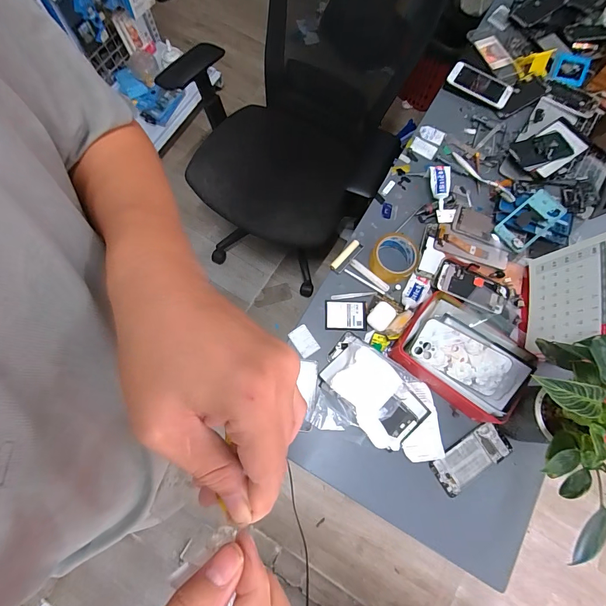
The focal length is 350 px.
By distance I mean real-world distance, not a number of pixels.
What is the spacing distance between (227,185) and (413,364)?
844 millimetres

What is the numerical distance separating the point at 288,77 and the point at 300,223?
53.9 centimetres

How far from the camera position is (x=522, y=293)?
0.74 metres

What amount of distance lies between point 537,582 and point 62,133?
1.81 meters

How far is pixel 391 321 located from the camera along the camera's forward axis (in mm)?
709

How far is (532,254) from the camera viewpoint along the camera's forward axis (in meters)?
0.77

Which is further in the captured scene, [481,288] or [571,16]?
[571,16]

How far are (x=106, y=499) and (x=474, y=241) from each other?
2.509 feet

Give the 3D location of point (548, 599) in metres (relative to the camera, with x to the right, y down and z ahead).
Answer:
(0.869, 1.051, 1.249)

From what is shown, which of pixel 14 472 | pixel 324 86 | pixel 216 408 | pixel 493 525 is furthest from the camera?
pixel 324 86

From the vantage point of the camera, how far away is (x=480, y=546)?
24.10 inches

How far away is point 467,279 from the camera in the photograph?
72.2 cm

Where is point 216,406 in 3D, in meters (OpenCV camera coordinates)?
(-0.040, 0.047, 0.161)

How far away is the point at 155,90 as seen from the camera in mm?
1482

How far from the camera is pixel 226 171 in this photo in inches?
45.94

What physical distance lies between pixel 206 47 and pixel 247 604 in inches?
50.88

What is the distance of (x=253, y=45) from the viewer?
69.08 inches

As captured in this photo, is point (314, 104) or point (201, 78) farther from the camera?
point (314, 104)

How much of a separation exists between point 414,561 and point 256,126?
162.9 cm

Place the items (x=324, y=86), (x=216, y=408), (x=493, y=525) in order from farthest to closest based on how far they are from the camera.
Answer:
(x=324, y=86) → (x=493, y=525) → (x=216, y=408)

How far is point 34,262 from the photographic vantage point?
17.9 cm

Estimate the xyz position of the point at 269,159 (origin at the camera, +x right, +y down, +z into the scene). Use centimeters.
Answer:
(-11.5, -49.2, 120.5)

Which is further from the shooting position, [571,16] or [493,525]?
[571,16]
